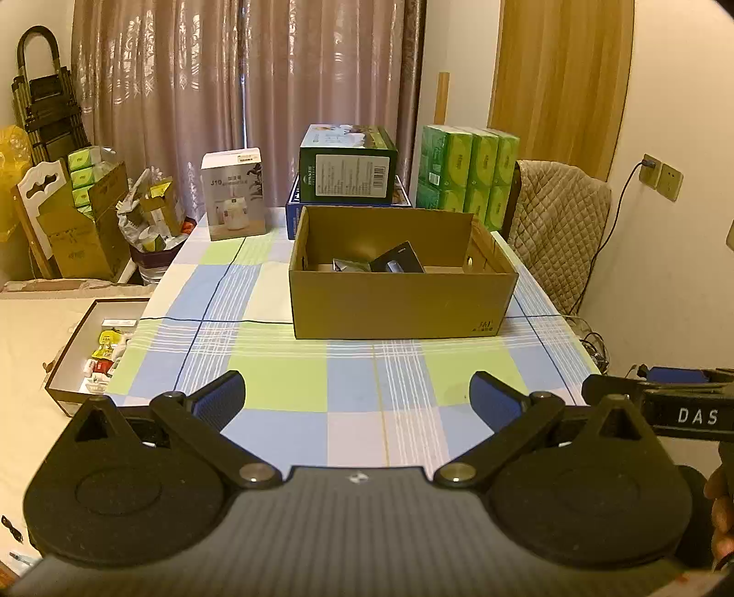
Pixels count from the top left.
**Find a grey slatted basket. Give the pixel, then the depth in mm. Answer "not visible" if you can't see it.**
not visible

**What distance is the open cardboard box at pixel (399, 305) from the camera at? Measure in mm. No need to be exact. Digits only. Answer "not visible" if you can't see it.**
484

**How far back from the lens is the dark green box at pixel (347, 171)? Measure in mm. No need to be exact. Digits only. Answer "not visible" if you can't see it.**
672

